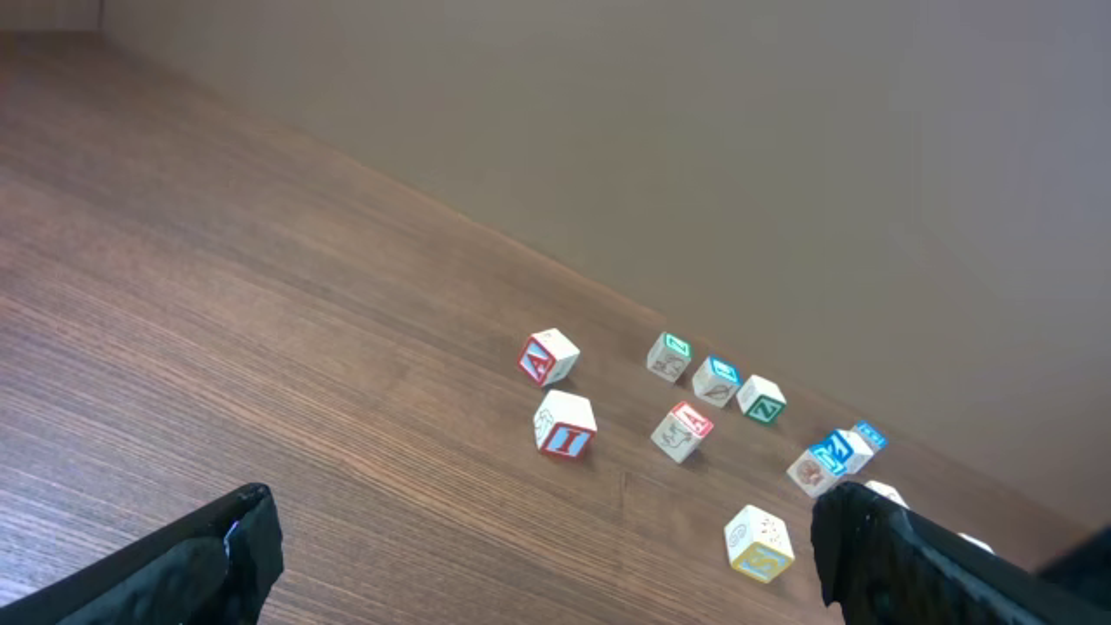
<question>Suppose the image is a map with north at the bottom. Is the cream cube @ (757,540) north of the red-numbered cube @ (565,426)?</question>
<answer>yes</answer>
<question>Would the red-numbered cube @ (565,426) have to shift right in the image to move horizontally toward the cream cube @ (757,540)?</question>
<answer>yes</answer>
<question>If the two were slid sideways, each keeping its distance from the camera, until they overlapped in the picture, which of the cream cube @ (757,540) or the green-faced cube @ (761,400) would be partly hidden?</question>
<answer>the green-faced cube</answer>
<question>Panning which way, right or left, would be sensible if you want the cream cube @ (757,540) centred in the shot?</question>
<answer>right</answer>
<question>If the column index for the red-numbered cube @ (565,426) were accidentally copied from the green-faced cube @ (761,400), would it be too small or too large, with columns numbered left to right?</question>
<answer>too large</answer>
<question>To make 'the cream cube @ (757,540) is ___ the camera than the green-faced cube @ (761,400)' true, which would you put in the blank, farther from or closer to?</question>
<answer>closer to</answer>
